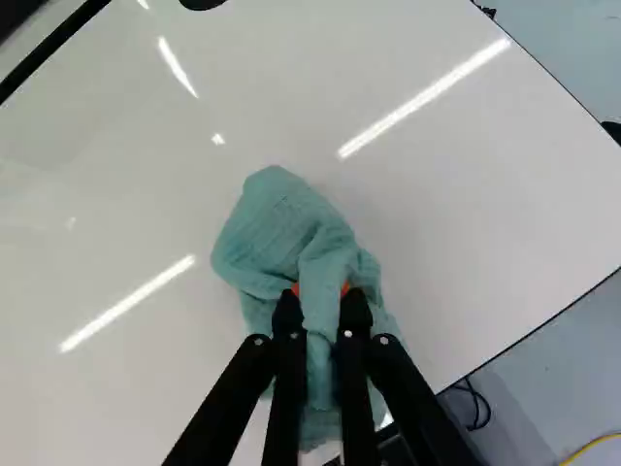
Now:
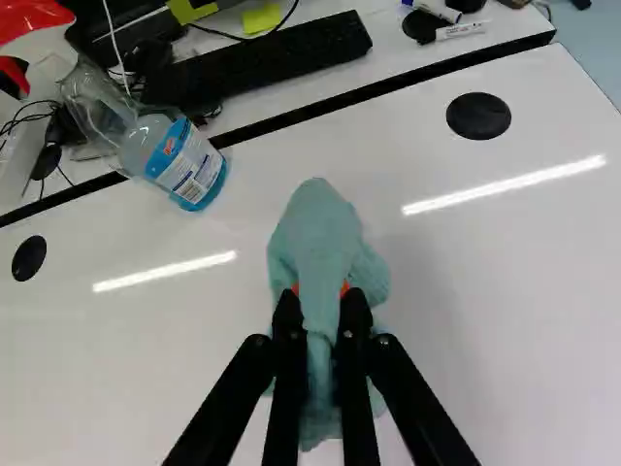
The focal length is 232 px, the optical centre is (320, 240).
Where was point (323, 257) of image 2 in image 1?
moved
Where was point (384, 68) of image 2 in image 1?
out of view
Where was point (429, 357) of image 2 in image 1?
[200, 276]
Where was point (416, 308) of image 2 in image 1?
[179, 228]
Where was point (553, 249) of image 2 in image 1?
[305, 104]
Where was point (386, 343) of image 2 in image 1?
on the gripper
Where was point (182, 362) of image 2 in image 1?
out of view
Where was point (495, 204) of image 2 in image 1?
[239, 75]
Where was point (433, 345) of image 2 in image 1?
[201, 261]
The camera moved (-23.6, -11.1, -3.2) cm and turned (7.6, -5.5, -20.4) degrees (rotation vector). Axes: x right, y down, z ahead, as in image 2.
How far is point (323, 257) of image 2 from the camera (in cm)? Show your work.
Match in image 1: it moved, so can't triangulate
Depth by eye ≈ 13.7 cm
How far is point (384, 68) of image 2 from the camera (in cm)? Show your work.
Match in image 1: out of view, so can't triangulate
Depth by eye ≈ 40.2 cm
